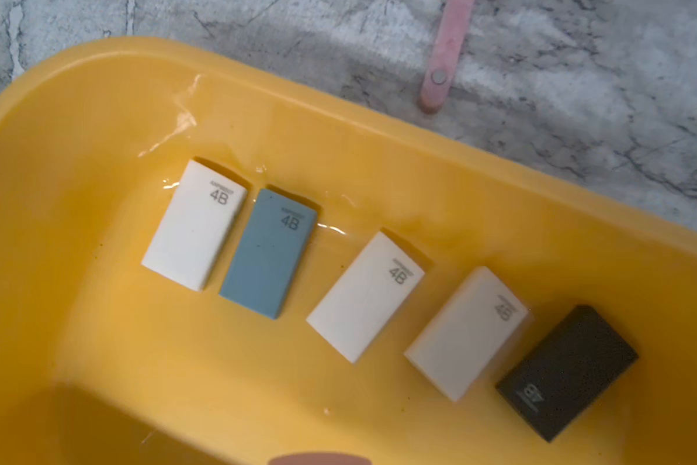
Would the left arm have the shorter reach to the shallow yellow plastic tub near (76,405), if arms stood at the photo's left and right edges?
Yes
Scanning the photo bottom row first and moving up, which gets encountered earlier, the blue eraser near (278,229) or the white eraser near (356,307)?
The white eraser
